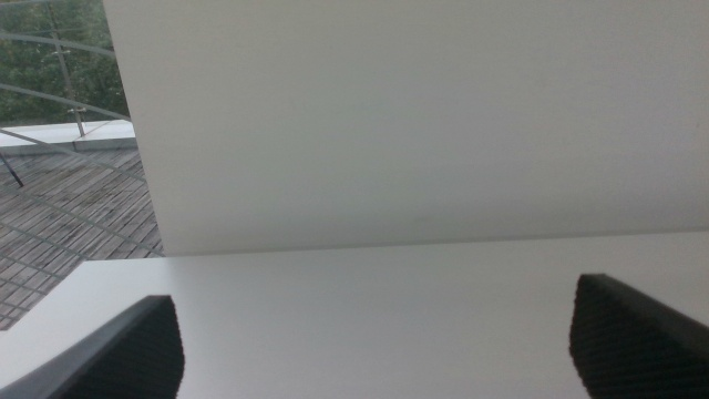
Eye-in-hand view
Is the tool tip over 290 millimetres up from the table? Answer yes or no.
no
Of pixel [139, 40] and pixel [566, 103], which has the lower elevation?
pixel [566, 103]
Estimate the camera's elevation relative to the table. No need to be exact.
281 millimetres
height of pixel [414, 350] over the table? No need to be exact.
0 millimetres
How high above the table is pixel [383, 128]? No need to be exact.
129 millimetres
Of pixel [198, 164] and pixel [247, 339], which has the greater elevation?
pixel [198, 164]
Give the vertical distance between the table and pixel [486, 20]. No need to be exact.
242 millimetres
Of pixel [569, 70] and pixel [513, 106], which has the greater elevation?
pixel [569, 70]
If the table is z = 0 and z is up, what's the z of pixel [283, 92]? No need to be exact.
180 millimetres
